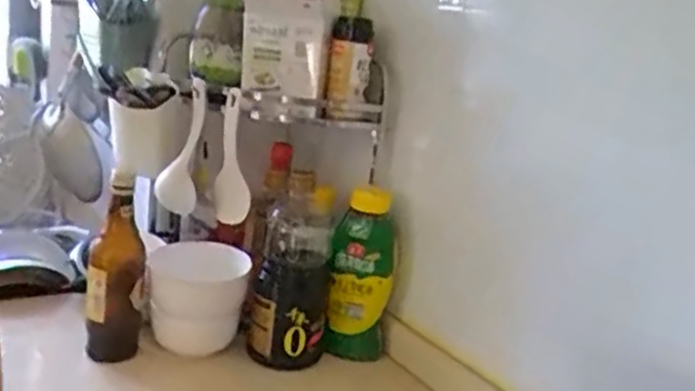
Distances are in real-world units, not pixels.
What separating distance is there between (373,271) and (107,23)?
540 millimetres

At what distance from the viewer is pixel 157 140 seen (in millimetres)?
1002

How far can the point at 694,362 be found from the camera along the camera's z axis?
104.1 centimetres

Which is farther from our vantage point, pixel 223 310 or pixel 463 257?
pixel 463 257

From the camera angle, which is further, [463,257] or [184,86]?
[463,257]

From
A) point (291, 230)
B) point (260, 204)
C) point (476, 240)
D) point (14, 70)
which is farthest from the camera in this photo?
point (14, 70)

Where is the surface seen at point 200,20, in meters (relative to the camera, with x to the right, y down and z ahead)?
(-0.213, -0.254, 1.020)

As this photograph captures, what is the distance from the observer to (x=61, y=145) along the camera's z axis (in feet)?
4.245

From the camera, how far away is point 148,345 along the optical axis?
3.166 feet

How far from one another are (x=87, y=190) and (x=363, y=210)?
1.983 feet

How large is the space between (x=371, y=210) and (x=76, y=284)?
0.484m

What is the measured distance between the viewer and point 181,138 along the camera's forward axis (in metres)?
1.017

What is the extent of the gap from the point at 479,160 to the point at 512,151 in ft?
0.322

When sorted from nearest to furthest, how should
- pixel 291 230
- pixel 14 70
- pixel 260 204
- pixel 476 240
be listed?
pixel 291 230, pixel 260 204, pixel 476 240, pixel 14 70

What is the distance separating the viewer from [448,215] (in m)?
1.284

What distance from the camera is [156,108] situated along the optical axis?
0.991 m

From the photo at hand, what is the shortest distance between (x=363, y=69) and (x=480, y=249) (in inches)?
17.43

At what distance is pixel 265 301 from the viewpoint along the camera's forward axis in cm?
92.3

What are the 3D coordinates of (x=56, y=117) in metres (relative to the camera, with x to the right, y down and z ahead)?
(-0.516, -0.138, 1.249)

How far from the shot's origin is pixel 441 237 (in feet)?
4.415

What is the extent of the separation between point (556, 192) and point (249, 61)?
46.7 cm

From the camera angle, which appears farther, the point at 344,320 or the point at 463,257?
the point at 463,257

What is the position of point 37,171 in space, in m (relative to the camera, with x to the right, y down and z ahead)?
(-0.624, -0.049, 1.421)
